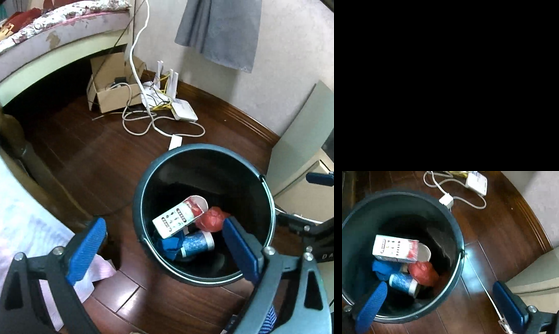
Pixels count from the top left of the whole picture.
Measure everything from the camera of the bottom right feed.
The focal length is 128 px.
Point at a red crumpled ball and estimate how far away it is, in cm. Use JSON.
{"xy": [424, 272], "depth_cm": 30.1}
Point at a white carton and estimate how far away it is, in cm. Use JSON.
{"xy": [394, 249], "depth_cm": 32.4}
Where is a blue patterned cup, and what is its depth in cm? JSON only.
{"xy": [405, 283], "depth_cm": 33.5}
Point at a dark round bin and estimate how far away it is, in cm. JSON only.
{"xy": [396, 201], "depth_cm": 25.1}
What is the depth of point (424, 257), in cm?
34.7
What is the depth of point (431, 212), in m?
0.252
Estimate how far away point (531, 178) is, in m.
0.415
